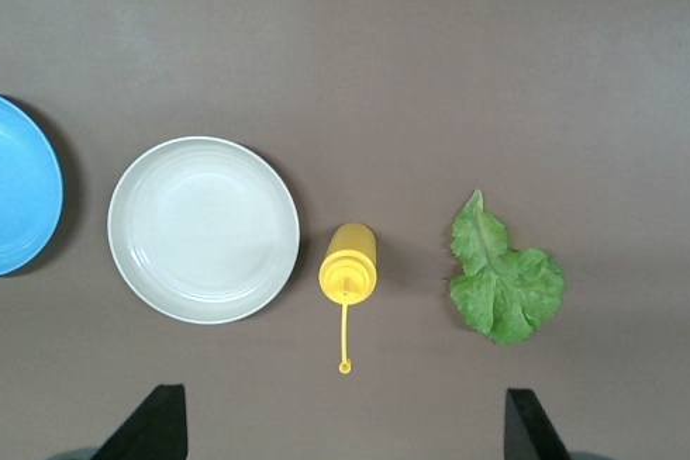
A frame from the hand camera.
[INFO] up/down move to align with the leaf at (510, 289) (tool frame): down: 3 inches
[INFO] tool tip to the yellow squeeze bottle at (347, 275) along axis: 11 inches
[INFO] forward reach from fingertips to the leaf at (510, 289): 16 inches
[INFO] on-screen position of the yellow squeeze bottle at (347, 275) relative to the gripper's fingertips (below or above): above
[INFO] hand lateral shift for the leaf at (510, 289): right: 6 inches
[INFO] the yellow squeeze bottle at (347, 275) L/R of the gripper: left
